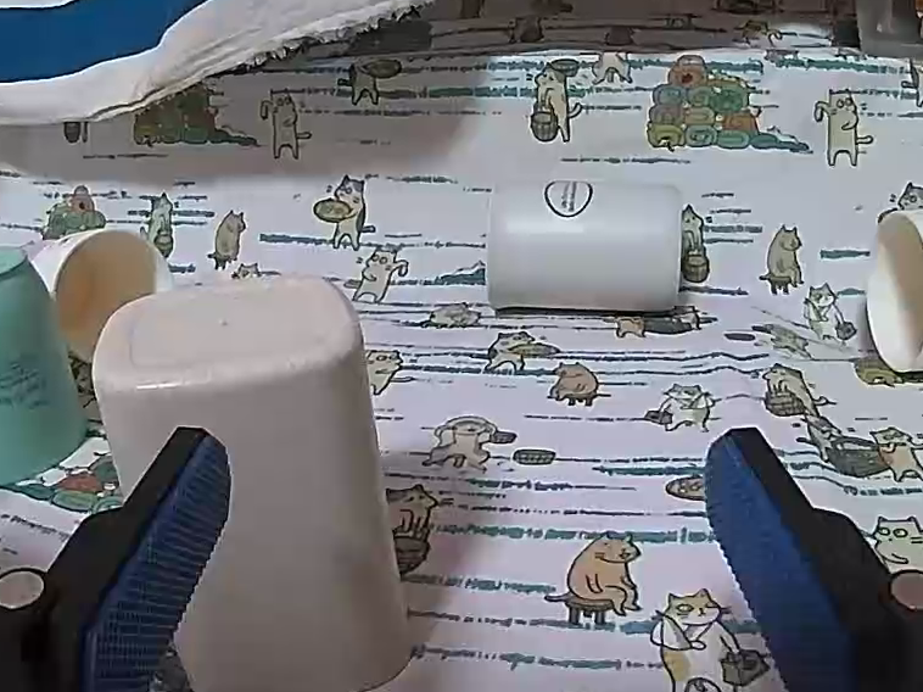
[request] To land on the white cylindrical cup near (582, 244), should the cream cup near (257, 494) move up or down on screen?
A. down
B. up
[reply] B. up
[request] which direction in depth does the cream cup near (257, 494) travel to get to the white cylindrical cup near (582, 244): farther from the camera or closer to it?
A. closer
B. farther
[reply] B. farther
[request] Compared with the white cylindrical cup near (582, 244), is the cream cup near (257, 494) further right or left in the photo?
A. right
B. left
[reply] B. left
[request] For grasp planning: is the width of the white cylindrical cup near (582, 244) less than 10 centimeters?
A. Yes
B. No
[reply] A. Yes
